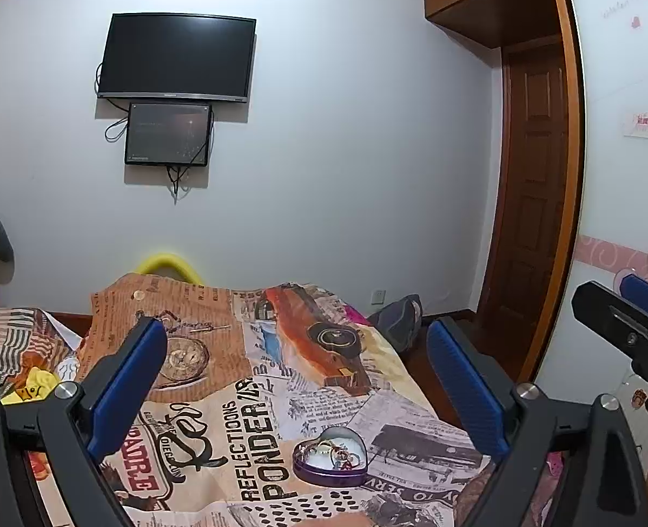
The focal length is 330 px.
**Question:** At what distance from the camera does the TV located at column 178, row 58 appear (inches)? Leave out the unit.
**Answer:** 45.7

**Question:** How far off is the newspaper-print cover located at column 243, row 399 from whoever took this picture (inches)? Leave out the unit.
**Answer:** 20.0

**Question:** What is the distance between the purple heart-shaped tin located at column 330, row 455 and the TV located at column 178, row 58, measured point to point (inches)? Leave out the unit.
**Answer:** 60.2

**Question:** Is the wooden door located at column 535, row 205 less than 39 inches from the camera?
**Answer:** no

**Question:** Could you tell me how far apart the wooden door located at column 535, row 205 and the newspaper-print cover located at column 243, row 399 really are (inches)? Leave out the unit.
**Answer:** 77.9

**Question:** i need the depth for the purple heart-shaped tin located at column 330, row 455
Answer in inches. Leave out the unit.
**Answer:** 15.5

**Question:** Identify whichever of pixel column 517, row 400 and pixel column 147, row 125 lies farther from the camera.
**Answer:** pixel column 147, row 125

